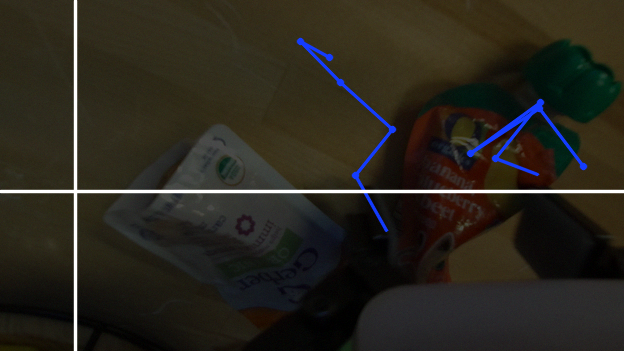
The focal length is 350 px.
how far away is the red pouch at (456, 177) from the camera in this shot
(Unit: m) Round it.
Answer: 0.14
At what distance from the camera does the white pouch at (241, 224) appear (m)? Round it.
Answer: 0.14
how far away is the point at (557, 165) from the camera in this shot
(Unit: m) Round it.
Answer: 0.15
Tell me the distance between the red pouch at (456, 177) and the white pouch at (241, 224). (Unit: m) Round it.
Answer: 0.09
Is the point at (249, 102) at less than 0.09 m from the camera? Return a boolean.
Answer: False
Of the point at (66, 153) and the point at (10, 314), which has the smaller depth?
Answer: point at (66, 153)
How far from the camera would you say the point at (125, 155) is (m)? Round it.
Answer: 0.16
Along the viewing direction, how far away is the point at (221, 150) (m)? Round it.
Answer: 0.13
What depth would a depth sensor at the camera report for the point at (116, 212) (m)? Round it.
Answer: 0.15
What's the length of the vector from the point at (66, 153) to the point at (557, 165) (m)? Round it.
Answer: 0.21
